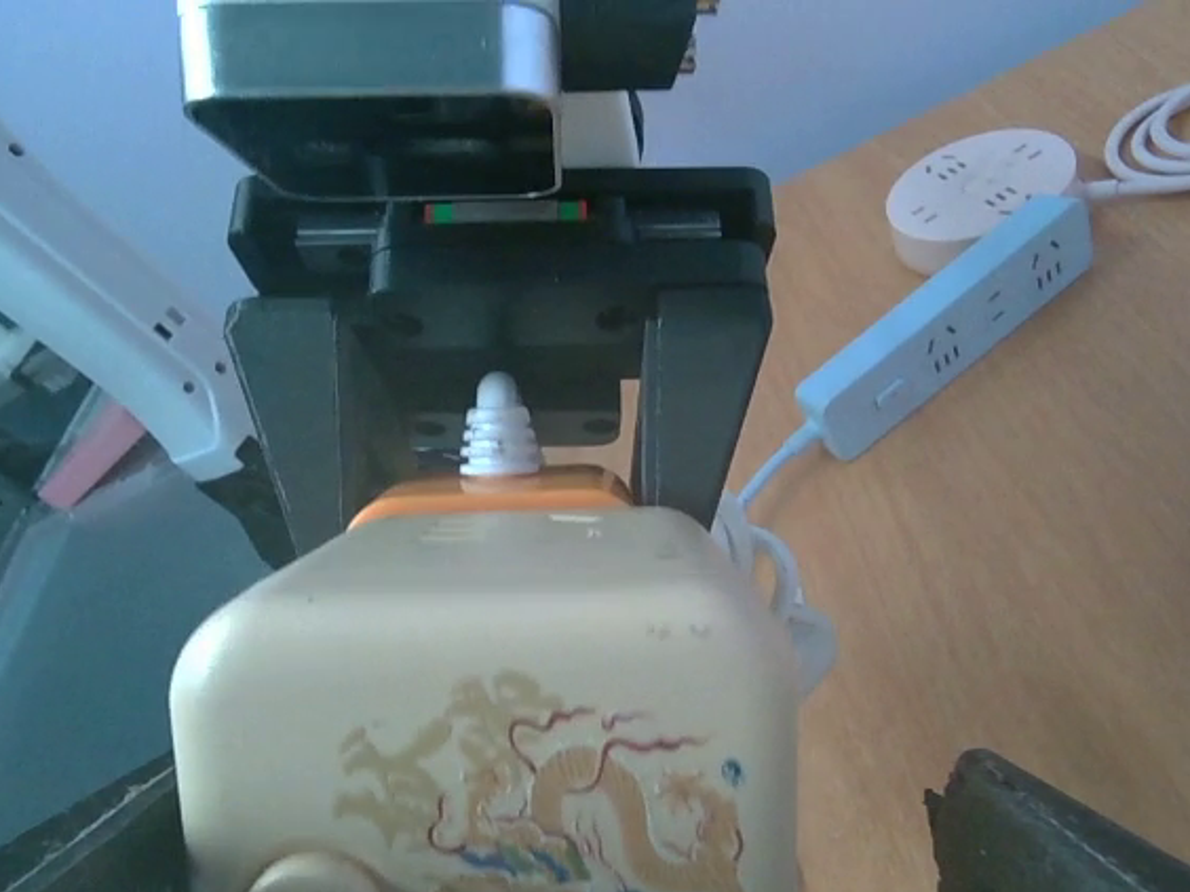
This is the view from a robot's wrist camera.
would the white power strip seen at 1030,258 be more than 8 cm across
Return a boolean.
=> false
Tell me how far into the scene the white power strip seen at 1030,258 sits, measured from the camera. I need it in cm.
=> ~41.5 cm
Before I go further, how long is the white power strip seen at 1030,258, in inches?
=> ~7.1 in
